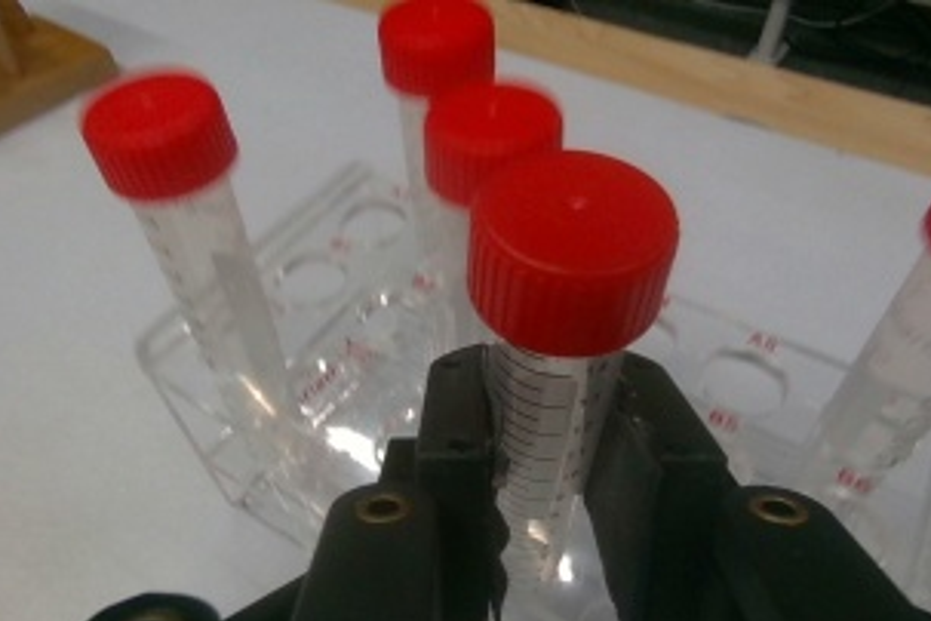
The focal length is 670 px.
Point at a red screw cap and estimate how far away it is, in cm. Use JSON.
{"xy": [158, 130], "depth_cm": 9.6}
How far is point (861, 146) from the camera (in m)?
0.34
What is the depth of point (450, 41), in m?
0.11
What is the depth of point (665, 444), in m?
0.07
